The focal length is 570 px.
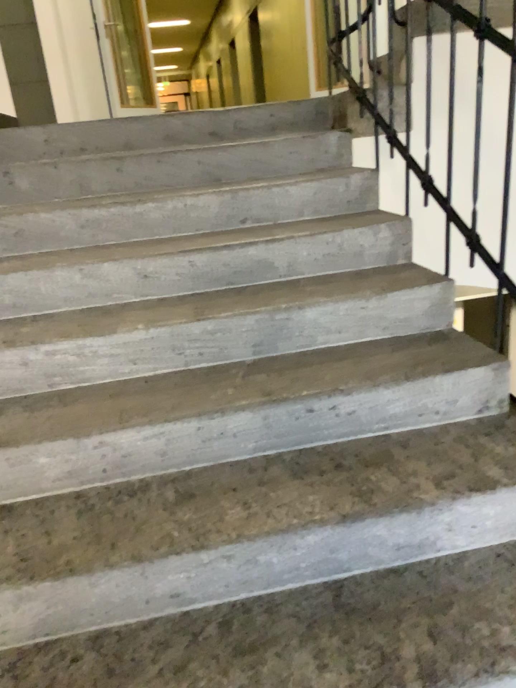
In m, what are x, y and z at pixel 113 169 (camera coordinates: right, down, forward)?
(-0.60, -0.69, 2.34)

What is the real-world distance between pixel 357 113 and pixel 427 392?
1.43 meters

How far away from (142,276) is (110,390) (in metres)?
0.45

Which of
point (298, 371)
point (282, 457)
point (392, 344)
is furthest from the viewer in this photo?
point (392, 344)

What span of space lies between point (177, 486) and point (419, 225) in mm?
1837

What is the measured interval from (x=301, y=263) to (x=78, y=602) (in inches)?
48.3

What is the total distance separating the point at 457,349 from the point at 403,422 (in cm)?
28

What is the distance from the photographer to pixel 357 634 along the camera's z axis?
3.59 ft

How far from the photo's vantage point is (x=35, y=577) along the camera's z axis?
1.14 metres

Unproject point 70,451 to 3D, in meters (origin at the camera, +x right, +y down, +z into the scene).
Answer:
(-0.45, 0.28, 1.37)

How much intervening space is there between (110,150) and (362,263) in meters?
1.24

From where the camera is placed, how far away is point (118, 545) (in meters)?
1.17

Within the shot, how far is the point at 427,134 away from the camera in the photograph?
2.24 m

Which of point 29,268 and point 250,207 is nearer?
point 29,268

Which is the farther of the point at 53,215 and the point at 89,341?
the point at 53,215

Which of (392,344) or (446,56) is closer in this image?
(392,344)

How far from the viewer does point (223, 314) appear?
1.67 metres

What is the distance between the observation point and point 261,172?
2404mm

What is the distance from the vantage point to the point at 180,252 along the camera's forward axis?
1902mm

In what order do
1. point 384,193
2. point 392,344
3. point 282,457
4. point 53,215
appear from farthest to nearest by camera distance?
point 384,193, point 53,215, point 392,344, point 282,457

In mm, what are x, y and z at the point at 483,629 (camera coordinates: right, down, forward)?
(434, 559, 1081)

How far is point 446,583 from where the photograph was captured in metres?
1.19

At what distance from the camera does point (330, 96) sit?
2539 millimetres
